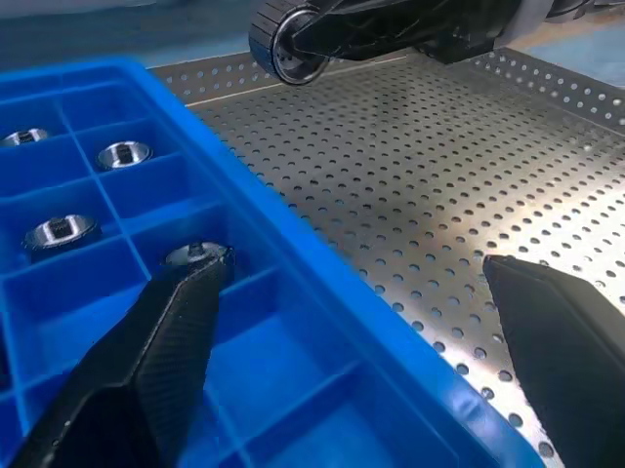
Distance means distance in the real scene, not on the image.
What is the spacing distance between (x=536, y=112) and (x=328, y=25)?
1.150 ft

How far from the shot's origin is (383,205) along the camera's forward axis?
27.5 centimetres

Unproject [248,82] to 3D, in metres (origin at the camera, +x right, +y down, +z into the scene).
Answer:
(-0.069, -0.162, 0.400)

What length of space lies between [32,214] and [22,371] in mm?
101

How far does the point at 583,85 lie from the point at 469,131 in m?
0.15

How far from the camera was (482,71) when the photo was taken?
471 mm

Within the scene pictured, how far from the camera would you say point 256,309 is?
17.2 cm

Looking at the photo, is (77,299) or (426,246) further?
(426,246)

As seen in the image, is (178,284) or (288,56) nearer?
(178,284)

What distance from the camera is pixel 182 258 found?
0.614ft

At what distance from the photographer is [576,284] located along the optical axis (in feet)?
0.25

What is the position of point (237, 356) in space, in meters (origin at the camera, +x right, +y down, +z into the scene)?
(-0.034, 0.053, 0.168)

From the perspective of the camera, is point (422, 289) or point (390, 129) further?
point (390, 129)

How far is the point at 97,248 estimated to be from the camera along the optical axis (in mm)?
171

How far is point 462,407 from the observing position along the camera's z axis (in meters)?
0.11

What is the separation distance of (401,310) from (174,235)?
127 mm

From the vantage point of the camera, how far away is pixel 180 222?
188 millimetres

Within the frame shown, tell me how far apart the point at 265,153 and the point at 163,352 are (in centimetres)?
26.6

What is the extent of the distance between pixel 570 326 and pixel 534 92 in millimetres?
456

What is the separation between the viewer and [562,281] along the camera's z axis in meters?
0.08

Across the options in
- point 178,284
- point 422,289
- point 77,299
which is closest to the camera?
point 178,284

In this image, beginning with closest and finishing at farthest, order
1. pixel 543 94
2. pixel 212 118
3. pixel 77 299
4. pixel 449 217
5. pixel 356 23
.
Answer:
pixel 356 23, pixel 77 299, pixel 449 217, pixel 212 118, pixel 543 94

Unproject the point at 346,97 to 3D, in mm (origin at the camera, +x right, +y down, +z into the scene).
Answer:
(34, -147, 405)
